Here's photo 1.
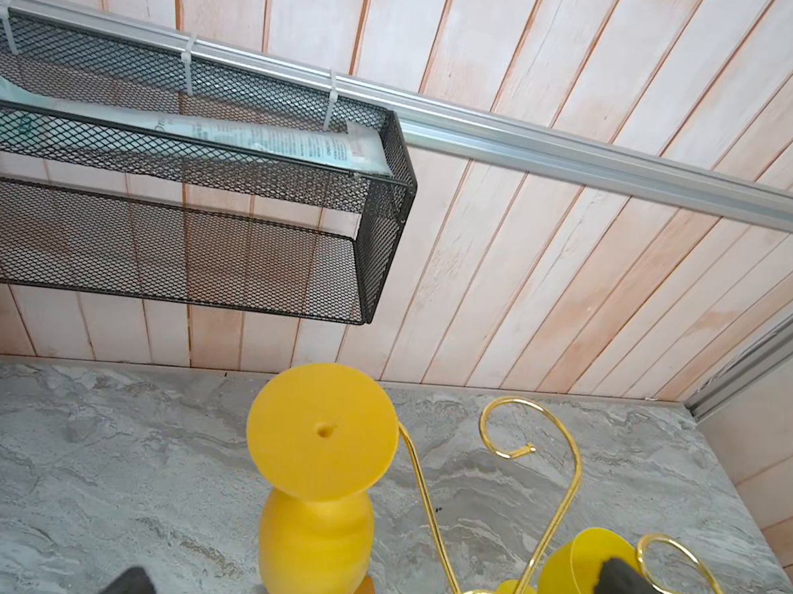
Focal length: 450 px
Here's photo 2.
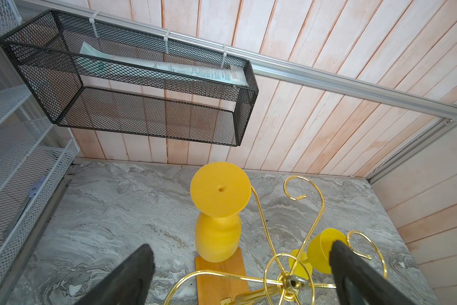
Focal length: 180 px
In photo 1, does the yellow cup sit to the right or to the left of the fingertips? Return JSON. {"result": "right"}
